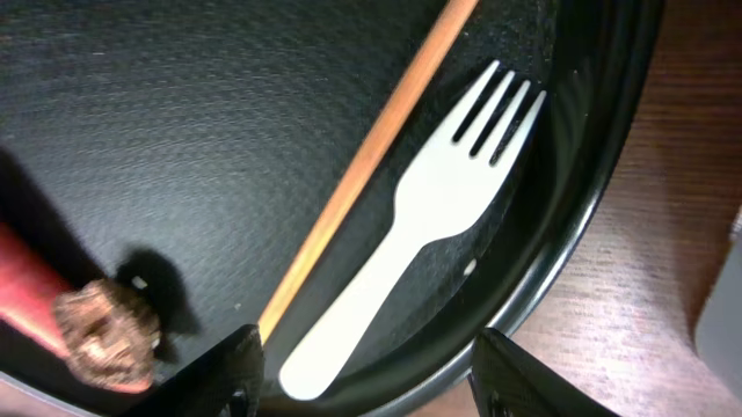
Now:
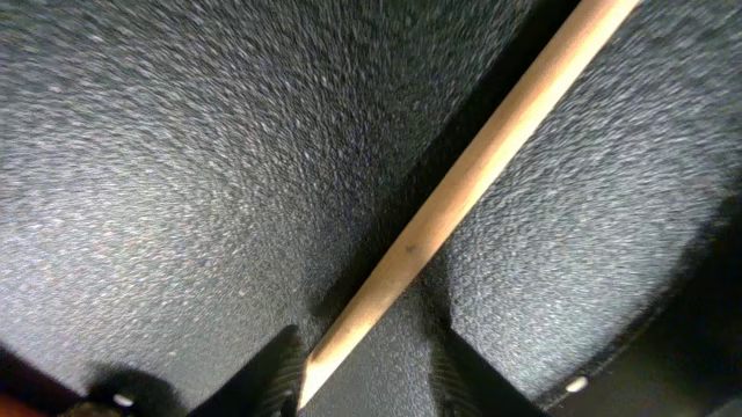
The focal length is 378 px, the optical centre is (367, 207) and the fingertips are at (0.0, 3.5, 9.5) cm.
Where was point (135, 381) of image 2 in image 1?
[156, 265]
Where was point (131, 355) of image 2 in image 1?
[168, 242]
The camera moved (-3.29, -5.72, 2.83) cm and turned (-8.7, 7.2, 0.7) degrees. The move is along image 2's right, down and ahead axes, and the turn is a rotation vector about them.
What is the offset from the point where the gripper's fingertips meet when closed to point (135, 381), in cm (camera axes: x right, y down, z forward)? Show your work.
Match in image 1: (156, 265)
Lens distortion: small
With the camera's turn undone = (156, 265) rotated by (8.7, -7.2, -0.7) degrees = (92, 213)
Shift in y = 213 - 381 = -168 px
Pixels from centre = 213 - 207 = 6 px
Depth = (focal length * move down - pixels from centre * move ahead) / shift = (378 * (-5.72) - 6 * 2.83) / (-168) = (-2162.16 - 16.98) / (-168) = -2179.14 / (-168) = 13.0 cm
Right of the camera ~ -8.1 cm
Down from the camera ~ 6.1 cm
From the fingertips = (right, down, depth) - fingertips = (-8.1, 6.1, 13.0) - (0.0, 3.5, 9.5) = (-8.1, 2.6, 3.5) cm
Between the fingers? no
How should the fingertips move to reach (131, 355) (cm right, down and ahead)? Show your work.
Match in image 1: (168, 242)
Lens distortion: small
With the camera's turn undone = (168, 242) rotated by (8.7, -7.2, -0.7) degrees = (104, 188)
Shift in y = 188 - 355 = -167 px
Pixels from centre = 188 - 207 = -19 px
Depth = (focal length * move down - pixels from centre * move ahead) / shift = (378 * (-5.72) - (-19) * 2.83) / (-167) = (-2162.16 - (-53.77)) / (-167) = -2108.39 / (-167) = 12.6 cm
Right of the camera = (x - centre x) * depth / focal length = (131 - 367) * 12.6 / 378 = -7.9 cm
Down from the camera = (y - centre y) * depth / focal length = (355 - 207) * 12.6 / 378 = 4.9 cm
From the fingertips = (right, down, depth) - fingertips = (-7.9, 4.9, 12.6) - (0.0, 3.5, 9.5) = (-7.9, 1.4, 3.1) cm
Between the fingers? no
